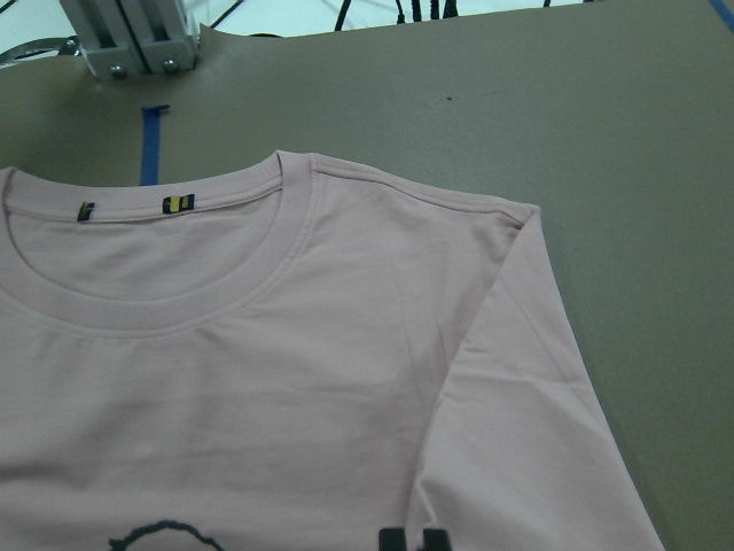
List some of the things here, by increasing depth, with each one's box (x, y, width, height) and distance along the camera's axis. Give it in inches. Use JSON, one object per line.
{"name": "pink t-shirt", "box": [0, 152, 662, 399], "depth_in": 10.0}
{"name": "blue tape", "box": [140, 104, 30, 82], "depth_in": 12.9}

